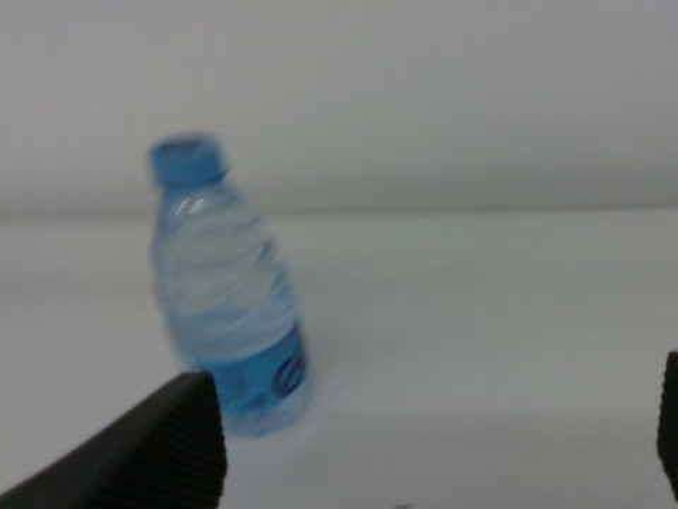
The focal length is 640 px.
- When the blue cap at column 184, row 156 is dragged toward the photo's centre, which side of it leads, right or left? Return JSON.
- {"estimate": "right"}
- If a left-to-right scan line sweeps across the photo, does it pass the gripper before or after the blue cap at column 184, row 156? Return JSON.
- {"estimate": "after"}
